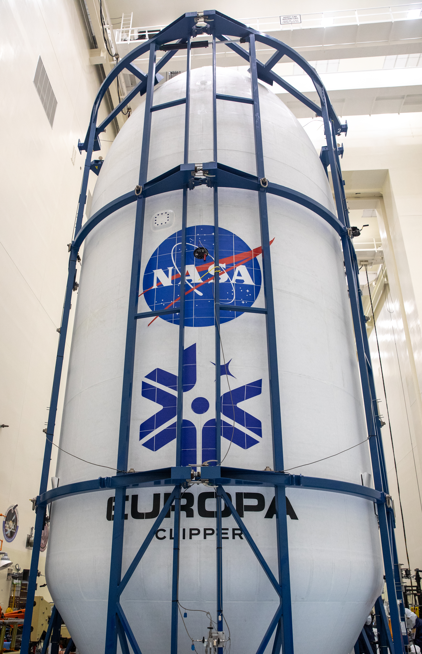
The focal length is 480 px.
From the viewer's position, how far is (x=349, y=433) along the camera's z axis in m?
6.69

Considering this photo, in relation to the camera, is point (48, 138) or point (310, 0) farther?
point (310, 0)

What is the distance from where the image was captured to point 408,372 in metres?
21.4

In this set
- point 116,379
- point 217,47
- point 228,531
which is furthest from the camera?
point 217,47

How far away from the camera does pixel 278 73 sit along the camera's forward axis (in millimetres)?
21156

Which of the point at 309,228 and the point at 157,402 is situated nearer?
the point at 157,402

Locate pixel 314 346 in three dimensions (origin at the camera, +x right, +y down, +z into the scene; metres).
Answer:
(1.45, 0.28, 6.77)

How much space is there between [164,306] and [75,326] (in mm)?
2394

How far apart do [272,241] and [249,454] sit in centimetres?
314

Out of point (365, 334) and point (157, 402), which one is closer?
point (157, 402)

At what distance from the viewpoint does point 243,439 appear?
5.82 metres

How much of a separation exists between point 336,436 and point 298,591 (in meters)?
1.95

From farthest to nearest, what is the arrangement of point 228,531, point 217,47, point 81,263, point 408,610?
point 217,47 > point 408,610 > point 81,263 > point 228,531

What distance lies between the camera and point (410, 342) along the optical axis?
69.1 ft

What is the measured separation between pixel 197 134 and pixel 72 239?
24.8 feet

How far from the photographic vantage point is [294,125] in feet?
30.8

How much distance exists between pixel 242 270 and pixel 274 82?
1673 cm

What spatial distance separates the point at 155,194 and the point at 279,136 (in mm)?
2720

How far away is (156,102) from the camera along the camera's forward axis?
9.53m

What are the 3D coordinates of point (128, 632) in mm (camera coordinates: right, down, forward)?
(-876, 3244, 5133)

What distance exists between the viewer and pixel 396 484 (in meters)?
26.6

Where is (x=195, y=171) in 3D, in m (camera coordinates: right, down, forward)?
(-0.22, -2.25, 6.99)

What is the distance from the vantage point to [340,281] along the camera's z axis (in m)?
8.16
